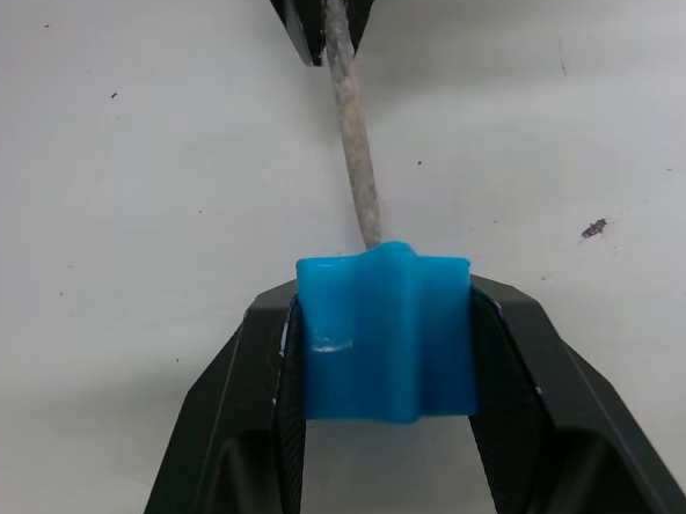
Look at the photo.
The 3D distance between pixel (208, 310) and pixel (518, 192) comes to 0.081 meters.
Pixel (345, 46) is at a depth of 0.090 meters.
When the blue block @ (386, 331) and pixel (518, 192) are compared by distance to the camera, the closer is the blue block @ (386, 331).
Pixel (343, 117) sits 0.097 meters from the camera.
The depth of pixel (282, 131) is 0.115 meters.
The range from the camera to pixel (548, 170) is 0.115 meters.
From where the picture was taken, pixel (208, 310) is about 0.104 meters away.
In this image, the depth of pixel (349, 14) is roughly 0.090 meters.
